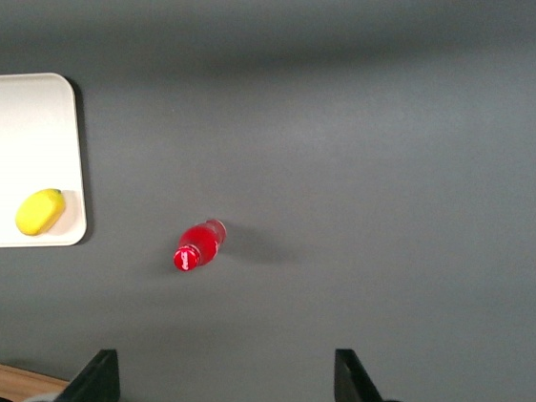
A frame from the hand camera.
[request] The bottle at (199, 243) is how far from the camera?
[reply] 0.444 m.
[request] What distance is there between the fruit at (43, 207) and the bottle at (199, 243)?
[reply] 0.274 m.
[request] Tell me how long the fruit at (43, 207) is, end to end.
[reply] 0.083 m.
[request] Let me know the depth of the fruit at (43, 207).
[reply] 0.548 m.
